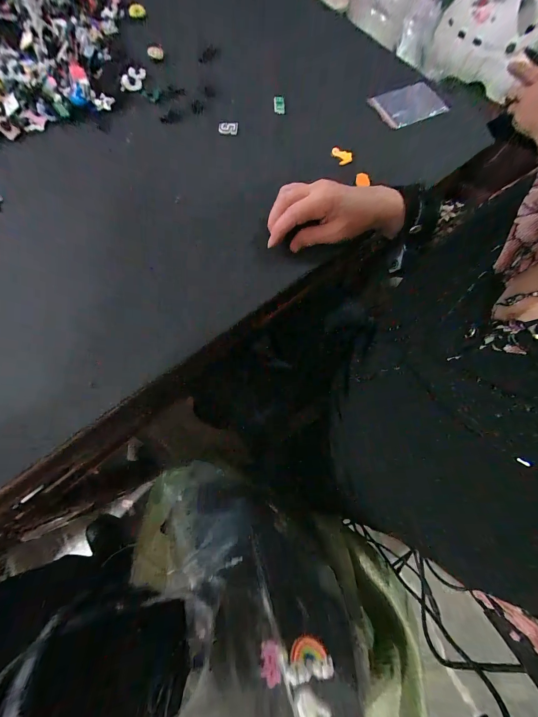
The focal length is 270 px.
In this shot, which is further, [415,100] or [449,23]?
[449,23]

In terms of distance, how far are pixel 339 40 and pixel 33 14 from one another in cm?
52.6

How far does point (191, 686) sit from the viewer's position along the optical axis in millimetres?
158

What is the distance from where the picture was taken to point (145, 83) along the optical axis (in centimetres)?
41.5

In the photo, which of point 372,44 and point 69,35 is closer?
point 69,35

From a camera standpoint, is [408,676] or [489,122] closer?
[408,676]

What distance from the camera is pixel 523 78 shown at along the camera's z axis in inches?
20.26

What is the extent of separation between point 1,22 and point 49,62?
12.4 centimetres

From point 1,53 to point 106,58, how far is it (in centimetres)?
15.0

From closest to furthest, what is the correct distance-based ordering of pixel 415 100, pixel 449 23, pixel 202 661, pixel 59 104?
pixel 202 661 < pixel 59 104 < pixel 415 100 < pixel 449 23

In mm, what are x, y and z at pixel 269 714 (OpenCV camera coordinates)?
(0, 231, 174)

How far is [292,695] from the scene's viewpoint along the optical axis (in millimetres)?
185

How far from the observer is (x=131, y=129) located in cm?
40.5

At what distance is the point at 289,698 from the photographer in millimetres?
183

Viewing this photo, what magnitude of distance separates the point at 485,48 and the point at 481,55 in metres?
0.010

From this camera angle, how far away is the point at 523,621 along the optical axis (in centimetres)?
15.4

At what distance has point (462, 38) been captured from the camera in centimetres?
53.9

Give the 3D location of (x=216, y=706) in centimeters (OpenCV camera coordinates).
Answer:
(-3.1, 20.7, 16.0)

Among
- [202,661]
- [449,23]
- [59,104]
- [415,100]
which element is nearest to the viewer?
[202,661]

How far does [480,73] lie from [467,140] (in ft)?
0.416

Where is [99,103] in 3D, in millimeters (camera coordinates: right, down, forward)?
(-243, -366, 384)

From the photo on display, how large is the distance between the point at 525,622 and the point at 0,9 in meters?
0.930

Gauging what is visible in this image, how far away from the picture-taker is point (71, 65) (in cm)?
38.8
